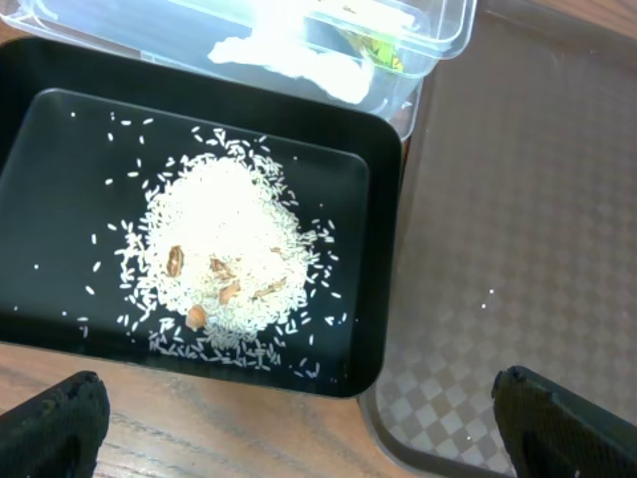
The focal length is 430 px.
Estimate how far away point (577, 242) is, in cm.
33.9
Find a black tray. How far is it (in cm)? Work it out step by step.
Location: (28, 173)
Endpoints: (124, 362), (174, 69)
Size in pixels = √((174 − 124)² + (362 − 69)²) = 297 px
True size ≈ 19.2 cm
Distance = focal length × true size ÷ size in pixels = 430 × 19.2 ÷ 297 = 27.8 cm
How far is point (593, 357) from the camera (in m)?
0.312
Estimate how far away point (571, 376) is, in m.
0.305
